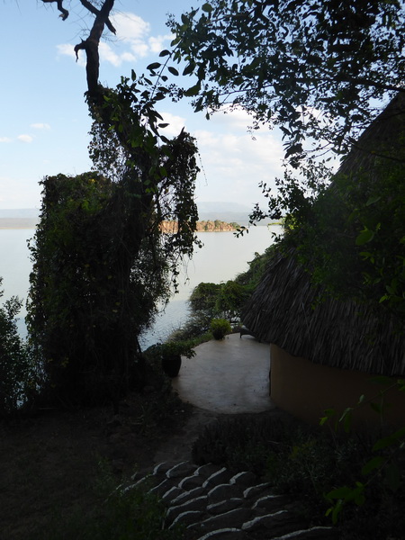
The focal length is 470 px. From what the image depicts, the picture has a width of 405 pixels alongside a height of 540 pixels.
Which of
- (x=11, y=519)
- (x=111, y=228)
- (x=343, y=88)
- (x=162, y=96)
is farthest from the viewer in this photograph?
(x=111, y=228)

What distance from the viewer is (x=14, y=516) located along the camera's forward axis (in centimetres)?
468

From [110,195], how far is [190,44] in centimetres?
472

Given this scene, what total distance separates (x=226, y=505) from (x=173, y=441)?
8.59 ft

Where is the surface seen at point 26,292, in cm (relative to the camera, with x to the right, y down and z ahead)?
(-299, 37, 793)

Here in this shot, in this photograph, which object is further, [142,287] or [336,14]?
[142,287]

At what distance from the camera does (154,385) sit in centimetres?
795

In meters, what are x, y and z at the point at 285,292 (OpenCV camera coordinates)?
(1.17, 0.32, 6.55)

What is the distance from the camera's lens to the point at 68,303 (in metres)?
6.92

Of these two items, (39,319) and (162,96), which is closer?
(162,96)

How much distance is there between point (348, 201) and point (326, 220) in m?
0.18

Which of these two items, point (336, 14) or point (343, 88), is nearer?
point (336, 14)

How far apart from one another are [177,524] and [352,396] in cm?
319

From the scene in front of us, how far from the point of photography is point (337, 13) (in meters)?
2.73

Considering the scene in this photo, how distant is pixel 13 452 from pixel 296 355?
3998 millimetres

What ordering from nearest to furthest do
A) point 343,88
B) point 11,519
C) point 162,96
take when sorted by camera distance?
point 162,96, point 343,88, point 11,519

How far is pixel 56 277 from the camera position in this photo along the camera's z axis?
7062 millimetres

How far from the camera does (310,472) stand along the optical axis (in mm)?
3955

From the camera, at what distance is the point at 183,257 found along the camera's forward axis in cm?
786

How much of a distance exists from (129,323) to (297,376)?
270cm

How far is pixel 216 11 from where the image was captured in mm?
3023

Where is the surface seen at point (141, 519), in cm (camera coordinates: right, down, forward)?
(-42, 171, 319)

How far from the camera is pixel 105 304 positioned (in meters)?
7.02
